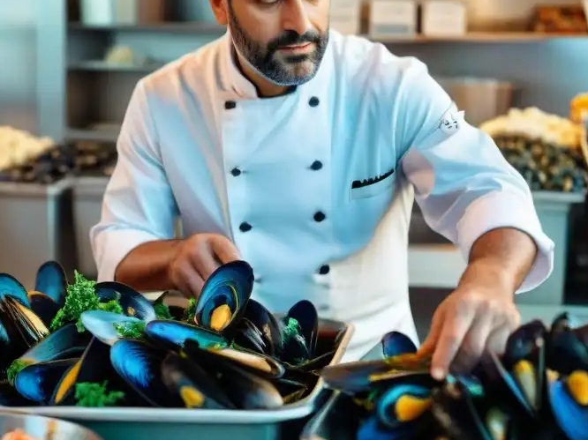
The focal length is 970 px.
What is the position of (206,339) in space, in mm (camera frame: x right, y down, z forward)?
(-117, 159, 1319)

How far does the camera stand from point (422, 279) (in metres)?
3.82

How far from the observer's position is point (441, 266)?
380 centimetres

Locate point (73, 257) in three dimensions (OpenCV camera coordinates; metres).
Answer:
(-0.95, 0.16, 4.25)

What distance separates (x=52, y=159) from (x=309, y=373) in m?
3.11

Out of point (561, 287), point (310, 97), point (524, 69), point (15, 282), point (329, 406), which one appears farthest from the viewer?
point (524, 69)

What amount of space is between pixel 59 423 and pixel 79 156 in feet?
10.8

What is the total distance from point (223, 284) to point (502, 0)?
13.4 feet

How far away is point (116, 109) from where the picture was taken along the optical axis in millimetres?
5685

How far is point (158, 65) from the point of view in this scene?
5.35 m

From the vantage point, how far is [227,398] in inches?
47.7

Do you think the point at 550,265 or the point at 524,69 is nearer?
the point at 550,265

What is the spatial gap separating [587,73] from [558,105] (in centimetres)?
22

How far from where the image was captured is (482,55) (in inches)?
203

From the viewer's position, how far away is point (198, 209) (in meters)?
2.37

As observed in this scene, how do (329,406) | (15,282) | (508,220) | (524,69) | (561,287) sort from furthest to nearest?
(524,69) > (561,287) > (508,220) > (15,282) > (329,406)

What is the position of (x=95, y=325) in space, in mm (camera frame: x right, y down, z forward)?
(-256, 137, 1278)

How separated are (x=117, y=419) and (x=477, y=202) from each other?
986 millimetres

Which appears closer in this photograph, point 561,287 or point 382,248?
point 382,248

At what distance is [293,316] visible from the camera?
5.05 ft

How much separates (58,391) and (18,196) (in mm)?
2930

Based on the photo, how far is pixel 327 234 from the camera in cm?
226

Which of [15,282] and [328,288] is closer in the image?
[15,282]
